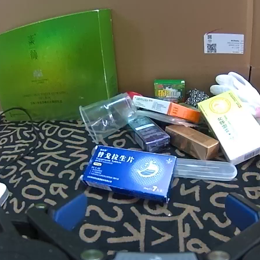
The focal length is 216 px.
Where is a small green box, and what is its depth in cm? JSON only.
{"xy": [169, 89], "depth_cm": 41.5}
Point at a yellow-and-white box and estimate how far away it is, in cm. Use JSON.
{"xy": [234, 124], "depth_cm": 30.0}
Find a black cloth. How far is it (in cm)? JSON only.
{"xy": [125, 232], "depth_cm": 20.9}
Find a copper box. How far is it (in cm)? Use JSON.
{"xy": [192, 142], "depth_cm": 29.8}
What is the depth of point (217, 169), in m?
0.270
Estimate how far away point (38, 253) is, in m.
0.055
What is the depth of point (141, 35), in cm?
37.4
